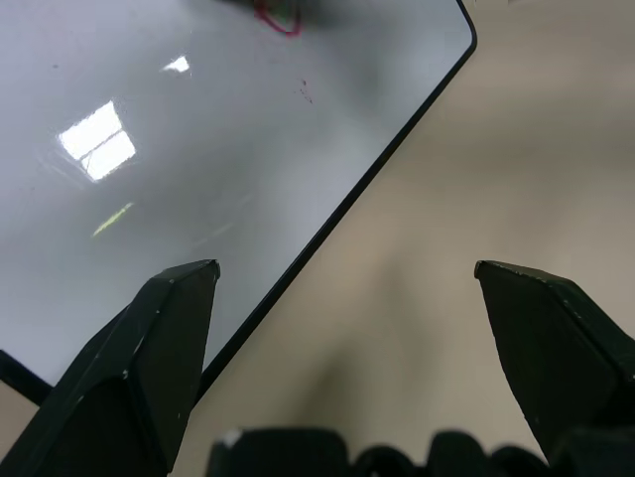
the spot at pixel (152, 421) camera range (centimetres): 6.3
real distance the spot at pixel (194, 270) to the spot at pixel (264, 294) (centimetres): 4.9
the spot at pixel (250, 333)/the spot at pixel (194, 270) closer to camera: spot at pixel (194, 270)
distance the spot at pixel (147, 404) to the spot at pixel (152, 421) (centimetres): 0.3
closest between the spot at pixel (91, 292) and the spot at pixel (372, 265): spot at pixel (91, 292)
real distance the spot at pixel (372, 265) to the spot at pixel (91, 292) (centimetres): 10.0
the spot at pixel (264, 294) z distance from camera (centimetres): 13.5
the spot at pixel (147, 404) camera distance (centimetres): 6.2
